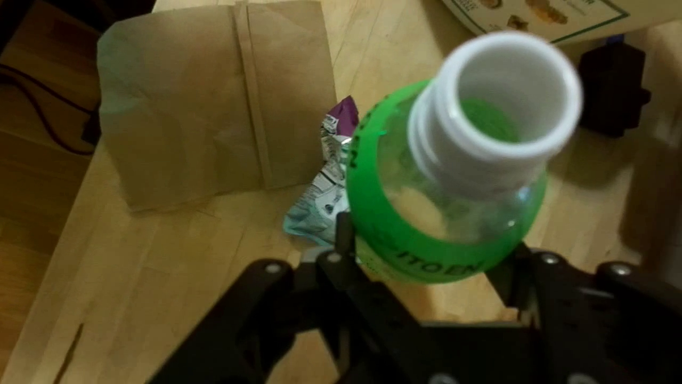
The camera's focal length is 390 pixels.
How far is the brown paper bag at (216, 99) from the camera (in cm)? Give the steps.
True size ≈ 20.0 cm
Edge pixels: (100, 119), (332, 81)
Apparent size = √((332 − 100)² + (119 − 81)²) = 235 px
Distance from the camera = focal length × true size / apparent size = 390 × 20.0 / 235 = 33.2 cm
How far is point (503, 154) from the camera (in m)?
0.078
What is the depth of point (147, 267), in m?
0.338
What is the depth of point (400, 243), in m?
0.117
